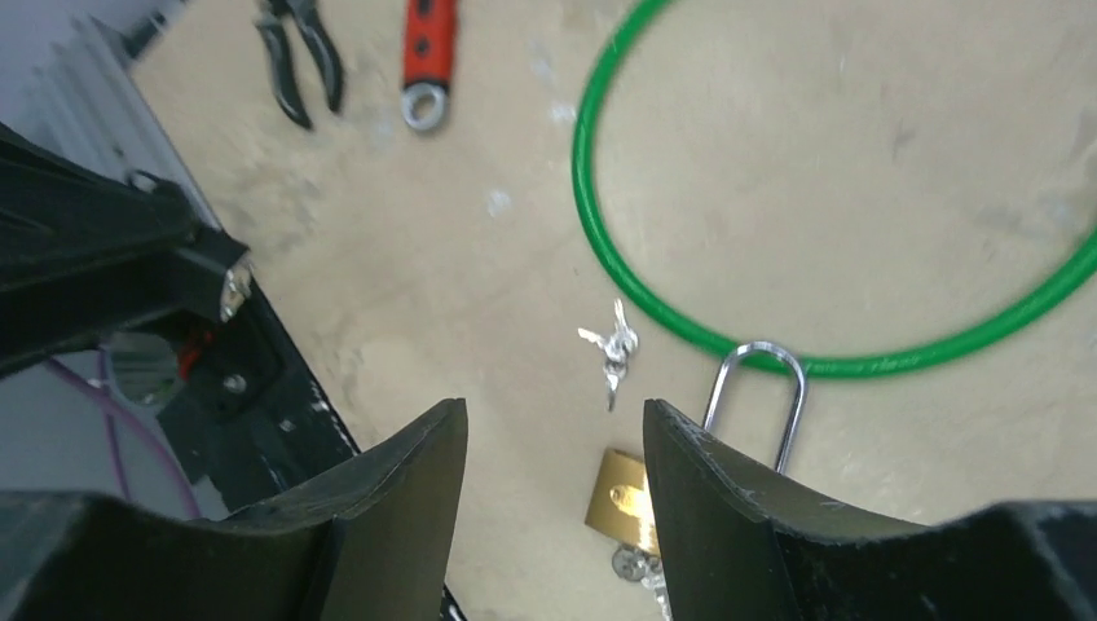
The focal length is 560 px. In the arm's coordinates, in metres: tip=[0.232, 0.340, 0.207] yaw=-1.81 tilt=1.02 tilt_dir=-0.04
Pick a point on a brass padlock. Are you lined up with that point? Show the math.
Brass padlock: at (619, 511)
Where the gripper would land, going straight down: (653, 418)
Offset right in the image ≈ -0.018 m
Offset up in the image ≈ -0.051 m
Image right, in the arm's axes = (cos(yaw), sin(yaw)) = (cos(-1.81), sin(-1.81)) = (-0.237, -0.972)
Image up, in the arm's axes = (-sin(yaw), cos(yaw)) = (0.972, -0.237)
Move = offset right × image right + offset up × image up = -0.018 × (-0.237, -0.972) + (-0.051) × (0.972, -0.237) = (-0.045, 0.030) m
New position = tip + move = (0.232, 0.340) + (-0.045, 0.030) = (0.187, 0.370) m
Length of the move = √((-0.045)² + 0.030²) = 0.054 m
Lined up (within 0.02 m)? 0.054 ≥ 0.02, so no
